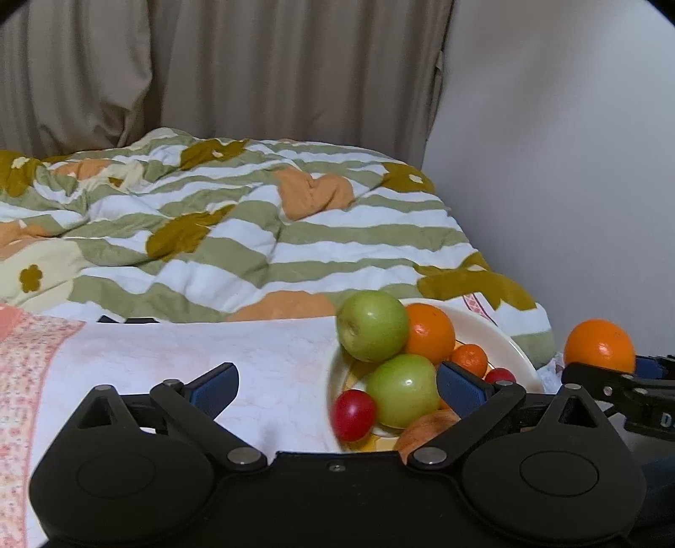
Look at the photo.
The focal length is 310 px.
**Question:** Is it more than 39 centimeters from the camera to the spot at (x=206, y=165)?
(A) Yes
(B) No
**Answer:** (A)

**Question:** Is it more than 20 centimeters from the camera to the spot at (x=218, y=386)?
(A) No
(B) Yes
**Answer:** (A)

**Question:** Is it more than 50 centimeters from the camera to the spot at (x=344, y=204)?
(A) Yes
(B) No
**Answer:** (A)

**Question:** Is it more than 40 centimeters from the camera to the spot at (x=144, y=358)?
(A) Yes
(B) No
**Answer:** (B)

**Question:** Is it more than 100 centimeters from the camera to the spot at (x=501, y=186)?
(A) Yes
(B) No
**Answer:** (B)

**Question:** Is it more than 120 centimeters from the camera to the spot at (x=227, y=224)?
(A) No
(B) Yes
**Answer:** (A)

